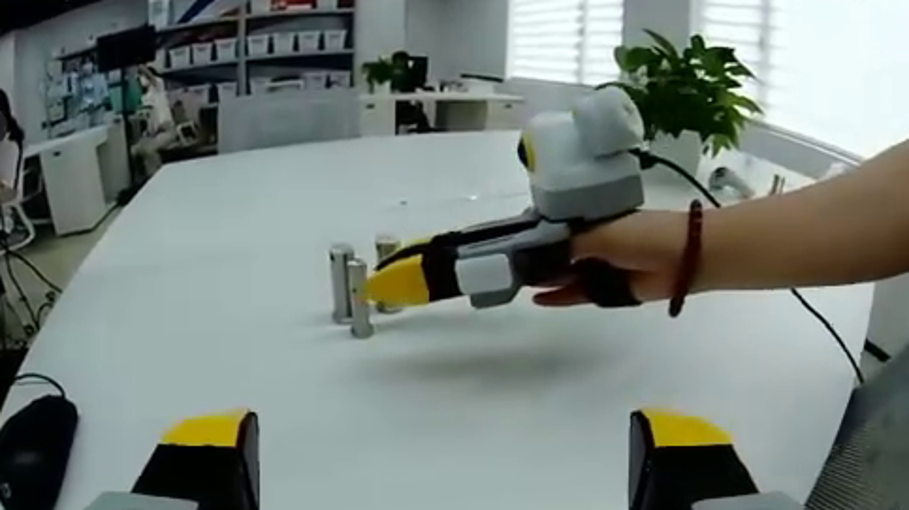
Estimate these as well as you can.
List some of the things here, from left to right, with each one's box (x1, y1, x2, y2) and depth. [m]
white storage bin: [215, 38, 237, 62], 3.918 m
white storage bin: [247, 34, 271, 56], 4.064 m
white storage bin: [271, 32, 297, 55], 4.190 m
silver metal cylinder: [329, 243, 354, 324], 0.297 m
silver metal cylinder: [346, 260, 375, 339], 0.296 m
white desk: [358, 90, 523, 137], 3.687 m
green potted plant: [610, 30, 762, 173], 0.703 m

